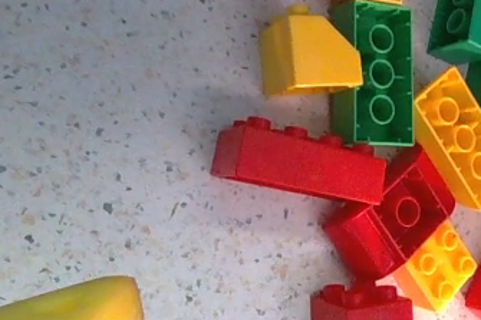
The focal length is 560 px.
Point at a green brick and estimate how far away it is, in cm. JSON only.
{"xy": [374, 112], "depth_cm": 25.3}
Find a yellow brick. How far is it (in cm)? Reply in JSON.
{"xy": [457, 137], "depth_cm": 27.4}
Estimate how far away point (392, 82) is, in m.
0.258
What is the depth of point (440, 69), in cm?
29.2
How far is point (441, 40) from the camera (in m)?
0.291
